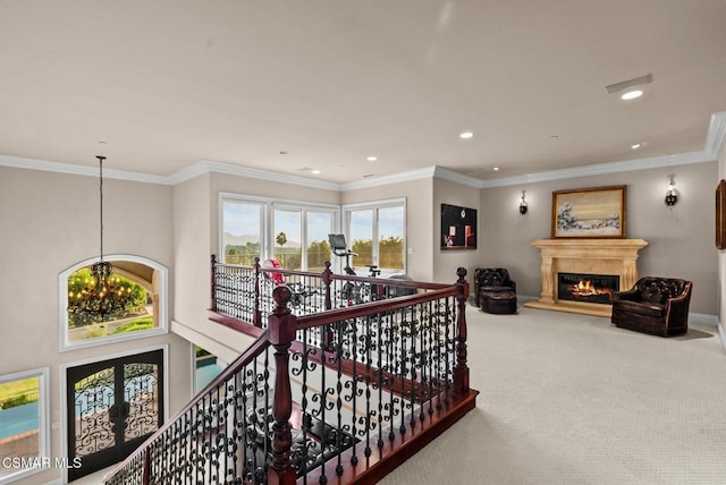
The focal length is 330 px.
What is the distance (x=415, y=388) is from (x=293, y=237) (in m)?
5.20

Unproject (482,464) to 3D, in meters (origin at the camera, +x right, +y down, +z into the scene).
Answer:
(0.76, 1.41, 2.11)

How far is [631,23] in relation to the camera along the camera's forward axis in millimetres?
2193

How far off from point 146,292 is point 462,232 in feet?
24.5

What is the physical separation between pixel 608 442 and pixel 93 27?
4517 mm

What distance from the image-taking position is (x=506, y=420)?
2621mm

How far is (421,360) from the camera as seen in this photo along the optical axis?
2.62 meters

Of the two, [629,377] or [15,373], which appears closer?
[629,377]

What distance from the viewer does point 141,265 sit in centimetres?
779

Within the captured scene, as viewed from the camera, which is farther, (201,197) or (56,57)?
(201,197)

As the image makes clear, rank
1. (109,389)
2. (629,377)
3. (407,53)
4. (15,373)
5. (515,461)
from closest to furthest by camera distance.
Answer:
(515,461) < (407,53) < (629,377) < (15,373) < (109,389)

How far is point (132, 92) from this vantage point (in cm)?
319

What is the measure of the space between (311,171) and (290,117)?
3.02 m

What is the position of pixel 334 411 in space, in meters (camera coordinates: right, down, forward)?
(-0.34, 1.99, 3.90)

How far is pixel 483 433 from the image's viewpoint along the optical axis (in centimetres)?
246

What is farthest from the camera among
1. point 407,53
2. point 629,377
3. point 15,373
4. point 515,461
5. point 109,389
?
point 109,389

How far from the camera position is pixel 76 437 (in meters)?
6.23

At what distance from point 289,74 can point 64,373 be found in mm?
7010

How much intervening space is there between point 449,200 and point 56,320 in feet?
25.7

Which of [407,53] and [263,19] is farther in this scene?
[407,53]

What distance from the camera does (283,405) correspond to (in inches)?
66.0

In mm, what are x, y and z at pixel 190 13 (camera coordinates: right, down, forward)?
(-1085, -1441, 2088)

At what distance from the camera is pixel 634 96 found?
10.9 ft
